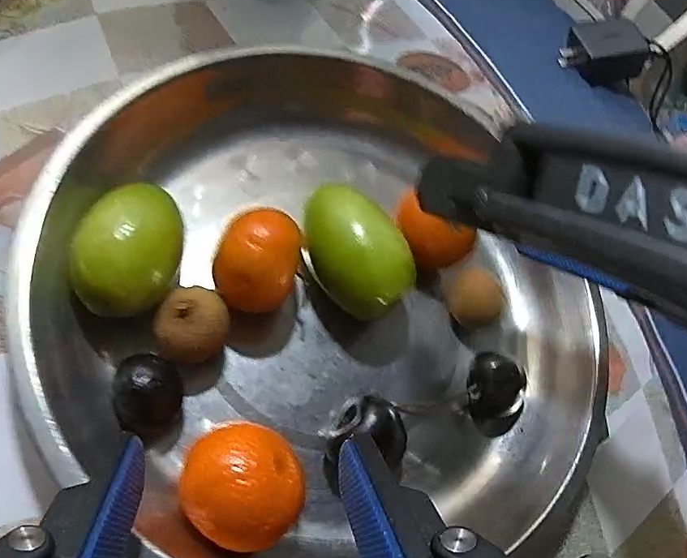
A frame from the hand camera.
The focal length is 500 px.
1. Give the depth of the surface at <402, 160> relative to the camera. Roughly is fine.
24 centimeters
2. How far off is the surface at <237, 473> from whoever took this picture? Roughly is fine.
13 centimeters
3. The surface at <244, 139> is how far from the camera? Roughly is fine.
22 centimeters
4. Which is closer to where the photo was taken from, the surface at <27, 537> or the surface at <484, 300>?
The surface at <27, 537>
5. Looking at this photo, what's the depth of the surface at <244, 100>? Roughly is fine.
21 centimeters
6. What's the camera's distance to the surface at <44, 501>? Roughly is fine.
13 centimeters
